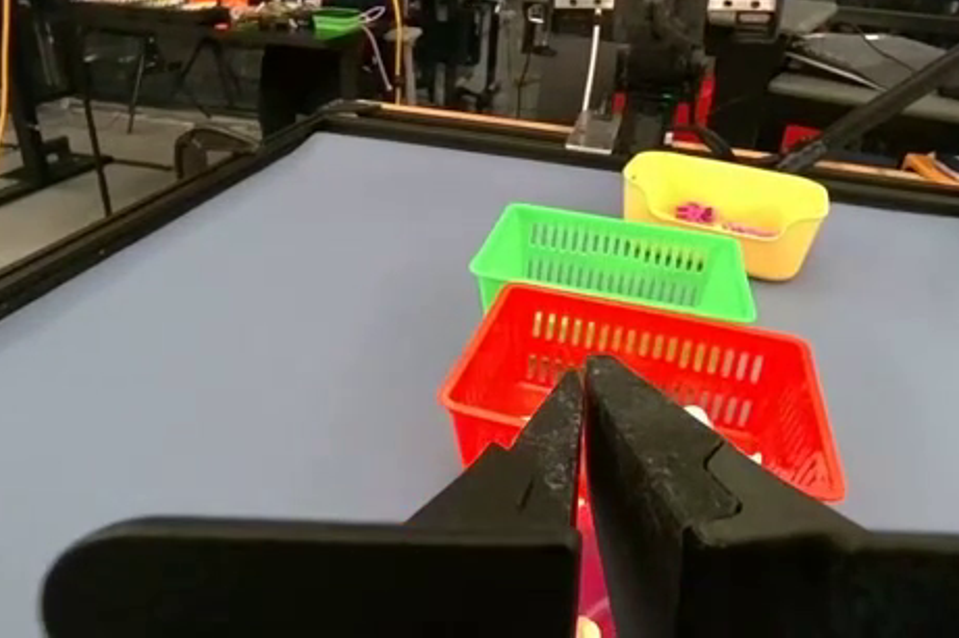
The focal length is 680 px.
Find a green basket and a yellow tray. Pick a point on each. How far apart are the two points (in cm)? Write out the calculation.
Green basket: pixel (631, 262), depth ≈ 45.6 cm
Yellow tray: pixel (766, 200), depth ≈ 57.8 cm
Gap in the image plane ≈ 15.1 cm
Depth gap = 57.8 - 45.6 = 12.2 cm
Distance = √(gap in the image plane² + depth gap²) = √(15.1² + 12.2²) = 19.4 cm
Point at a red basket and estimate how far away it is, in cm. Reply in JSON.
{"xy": [733, 368], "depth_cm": 34.2}
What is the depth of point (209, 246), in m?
0.508
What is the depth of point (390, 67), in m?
2.491
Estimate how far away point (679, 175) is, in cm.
59.8
